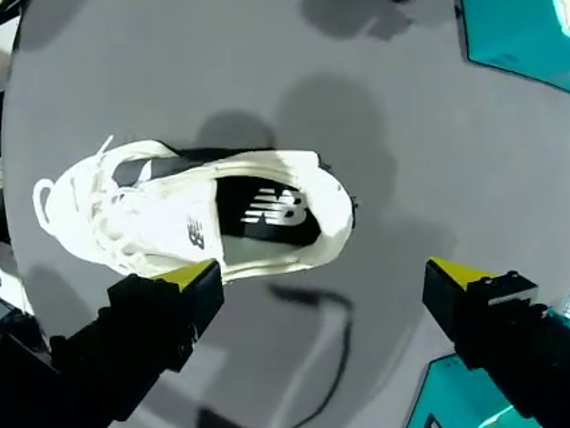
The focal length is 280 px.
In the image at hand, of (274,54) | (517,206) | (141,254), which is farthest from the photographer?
(517,206)

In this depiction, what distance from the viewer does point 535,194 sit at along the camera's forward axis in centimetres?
28.4

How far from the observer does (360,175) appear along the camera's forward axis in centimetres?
26.7

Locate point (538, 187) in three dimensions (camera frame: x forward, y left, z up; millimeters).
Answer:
(282, -354, 18)

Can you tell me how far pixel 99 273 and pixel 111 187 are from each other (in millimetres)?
155

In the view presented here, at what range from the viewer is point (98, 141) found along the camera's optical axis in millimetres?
248

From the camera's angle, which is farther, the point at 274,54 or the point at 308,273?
the point at 308,273

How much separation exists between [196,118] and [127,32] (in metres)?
0.131

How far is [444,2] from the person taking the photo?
22.1 centimetres

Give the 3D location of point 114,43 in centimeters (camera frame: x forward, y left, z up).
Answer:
(22.3, 19.2, 16.7)

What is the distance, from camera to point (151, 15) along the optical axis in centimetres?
21.9

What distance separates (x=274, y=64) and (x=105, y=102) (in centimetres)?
18.5

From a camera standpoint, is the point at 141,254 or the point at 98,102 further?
the point at 98,102

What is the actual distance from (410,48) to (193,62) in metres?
0.223

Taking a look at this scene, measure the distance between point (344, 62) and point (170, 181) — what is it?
0.633 feet

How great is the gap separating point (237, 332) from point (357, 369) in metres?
0.163

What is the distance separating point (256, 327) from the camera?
0.990 ft

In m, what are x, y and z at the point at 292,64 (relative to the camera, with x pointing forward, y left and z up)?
(0.239, -0.004, 0.139)

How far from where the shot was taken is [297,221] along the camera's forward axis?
0.234 metres

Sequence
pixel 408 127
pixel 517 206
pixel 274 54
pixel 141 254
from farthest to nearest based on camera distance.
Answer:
pixel 517 206 > pixel 408 127 > pixel 274 54 > pixel 141 254

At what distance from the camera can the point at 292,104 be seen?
249 mm

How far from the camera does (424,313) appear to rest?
311 mm

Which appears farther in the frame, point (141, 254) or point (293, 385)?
point (293, 385)
